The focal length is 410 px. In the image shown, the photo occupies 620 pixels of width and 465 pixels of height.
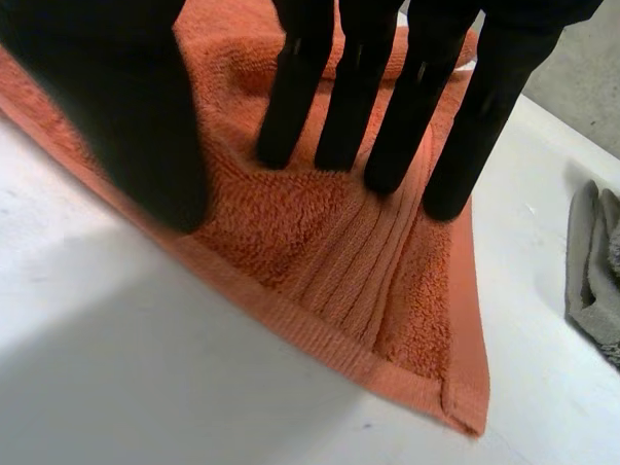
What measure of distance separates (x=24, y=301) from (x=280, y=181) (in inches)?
3.38

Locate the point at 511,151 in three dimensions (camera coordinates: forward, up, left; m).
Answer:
(0.330, 0.066, -0.164)

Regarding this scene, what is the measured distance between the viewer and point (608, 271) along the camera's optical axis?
0.678 ft

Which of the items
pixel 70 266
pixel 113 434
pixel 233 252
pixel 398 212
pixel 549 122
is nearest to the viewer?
pixel 113 434

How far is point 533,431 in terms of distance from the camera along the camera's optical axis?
13.1 centimetres

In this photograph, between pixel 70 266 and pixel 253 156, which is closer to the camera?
pixel 70 266

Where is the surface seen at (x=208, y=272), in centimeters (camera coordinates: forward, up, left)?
(12.0, -1.2, 3.0)

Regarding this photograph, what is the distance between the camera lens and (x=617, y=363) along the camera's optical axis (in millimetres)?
172

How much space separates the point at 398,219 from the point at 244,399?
3.73 inches

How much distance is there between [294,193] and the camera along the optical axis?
14.7cm

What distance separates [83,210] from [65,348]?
4.4 centimetres

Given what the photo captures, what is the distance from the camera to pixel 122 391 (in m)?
0.089

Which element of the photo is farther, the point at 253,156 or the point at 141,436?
the point at 253,156

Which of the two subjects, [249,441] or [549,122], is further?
[549,122]

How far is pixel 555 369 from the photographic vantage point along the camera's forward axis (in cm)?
15.8

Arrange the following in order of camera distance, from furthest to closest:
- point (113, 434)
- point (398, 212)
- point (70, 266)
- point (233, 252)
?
point (398, 212) > point (233, 252) > point (70, 266) > point (113, 434)

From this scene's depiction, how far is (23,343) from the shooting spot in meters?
0.087

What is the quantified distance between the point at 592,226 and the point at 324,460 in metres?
0.253

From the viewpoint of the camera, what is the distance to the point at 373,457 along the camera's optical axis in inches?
4.06

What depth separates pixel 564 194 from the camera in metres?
0.310

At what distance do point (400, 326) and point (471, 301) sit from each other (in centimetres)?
4.1

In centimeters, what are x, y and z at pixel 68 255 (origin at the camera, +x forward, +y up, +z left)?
(10.6, -0.6, 6.4)
